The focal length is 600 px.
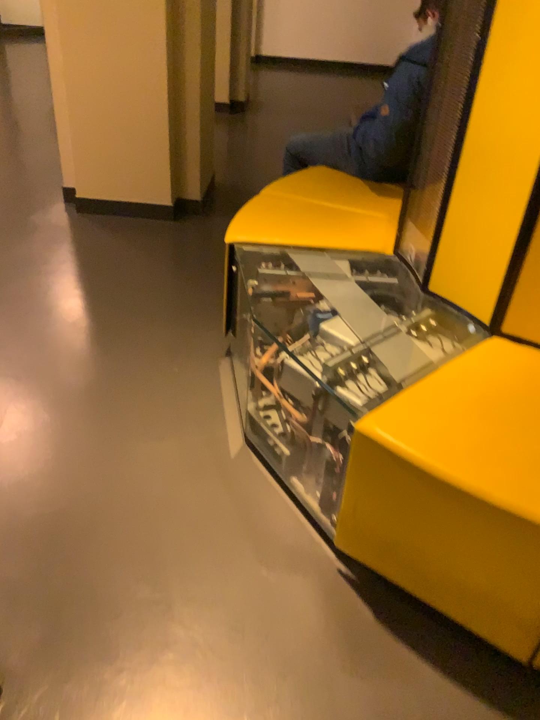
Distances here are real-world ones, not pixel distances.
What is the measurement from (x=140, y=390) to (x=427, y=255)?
1092mm

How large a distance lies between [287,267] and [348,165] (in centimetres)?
90

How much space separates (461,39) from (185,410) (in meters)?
1.42

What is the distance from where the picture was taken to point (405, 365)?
1.60 m

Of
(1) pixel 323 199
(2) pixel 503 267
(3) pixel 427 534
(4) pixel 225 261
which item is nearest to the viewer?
(3) pixel 427 534

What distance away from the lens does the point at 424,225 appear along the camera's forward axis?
1932mm

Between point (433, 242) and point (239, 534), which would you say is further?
point (433, 242)

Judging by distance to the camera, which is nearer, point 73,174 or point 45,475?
point 45,475

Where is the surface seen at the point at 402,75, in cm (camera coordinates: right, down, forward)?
(51, -107, 232)

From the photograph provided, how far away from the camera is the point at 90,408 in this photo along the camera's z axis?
207 centimetres

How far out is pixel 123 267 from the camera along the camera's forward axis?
2.95m

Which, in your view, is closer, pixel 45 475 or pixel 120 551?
pixel 120 551

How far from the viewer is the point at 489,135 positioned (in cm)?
153

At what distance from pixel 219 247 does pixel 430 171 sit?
1.56 meters

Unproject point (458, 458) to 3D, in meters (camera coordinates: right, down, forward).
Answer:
(0.39, 0.22, 1.25)

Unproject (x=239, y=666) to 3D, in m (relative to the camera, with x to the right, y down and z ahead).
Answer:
(-0.07, 0.71, 1.36)

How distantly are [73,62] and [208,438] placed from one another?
2.21 meters

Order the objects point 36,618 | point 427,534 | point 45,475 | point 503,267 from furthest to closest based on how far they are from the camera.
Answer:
point 45,475, point 503,267, point 36,618, point 427,534

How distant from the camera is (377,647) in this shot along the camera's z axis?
1.43m

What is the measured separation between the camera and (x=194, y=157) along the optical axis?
3312 millimetres

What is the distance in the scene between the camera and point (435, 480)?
123cm

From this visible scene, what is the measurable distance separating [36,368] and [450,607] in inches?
64.0

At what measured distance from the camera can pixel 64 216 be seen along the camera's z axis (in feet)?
11.3
